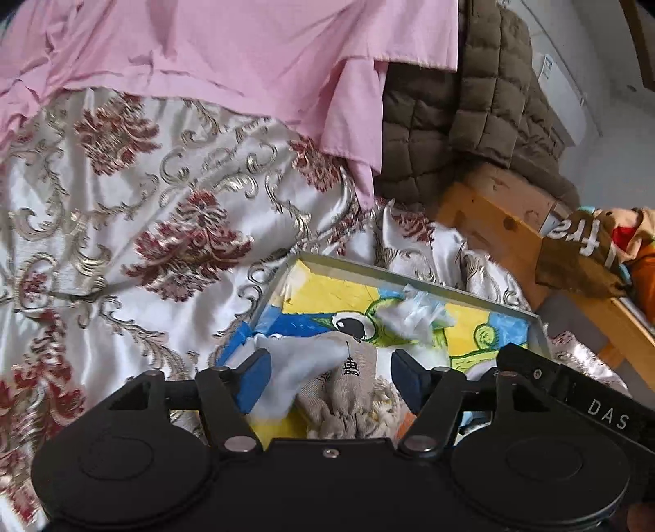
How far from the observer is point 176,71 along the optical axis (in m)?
0.444

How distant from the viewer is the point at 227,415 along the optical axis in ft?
0.232

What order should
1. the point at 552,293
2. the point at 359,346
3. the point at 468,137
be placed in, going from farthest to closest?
the point at 468,137
the point at 552,293
the point at 359,346

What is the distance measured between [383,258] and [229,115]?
38.8 centimetres

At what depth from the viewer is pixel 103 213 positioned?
0.301 m

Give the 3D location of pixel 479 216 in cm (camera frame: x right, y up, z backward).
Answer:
(30.7, 13.7, -57.0)

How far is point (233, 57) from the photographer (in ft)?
1.982

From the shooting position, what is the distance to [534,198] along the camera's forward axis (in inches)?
19.62

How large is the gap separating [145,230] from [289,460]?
0.342 m

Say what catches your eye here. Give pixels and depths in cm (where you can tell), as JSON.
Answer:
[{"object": "grey face mask", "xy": [303, 362]}, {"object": "brown quilted jacket", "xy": [463, 135], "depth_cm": 51.3}, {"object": "pink cloth", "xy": [229, 53], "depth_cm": 59.3}, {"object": "patterned bedspread", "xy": [123, 229], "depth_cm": 30.9}, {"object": "beige drawstring pouch", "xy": [348, 389], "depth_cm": 21.9}, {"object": "metal tray", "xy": [409, 279], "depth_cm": 38.8}]

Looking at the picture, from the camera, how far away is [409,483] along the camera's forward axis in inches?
1.89

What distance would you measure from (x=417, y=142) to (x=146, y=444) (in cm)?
68.3

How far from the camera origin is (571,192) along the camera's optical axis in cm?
60.9

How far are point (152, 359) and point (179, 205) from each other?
0.198 meters

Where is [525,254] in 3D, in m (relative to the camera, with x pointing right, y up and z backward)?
(0.354, 0.051, -0.478)

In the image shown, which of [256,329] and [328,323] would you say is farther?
[328,323]

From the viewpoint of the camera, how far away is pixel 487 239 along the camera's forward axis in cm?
55.1

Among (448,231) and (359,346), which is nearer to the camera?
(359,346)
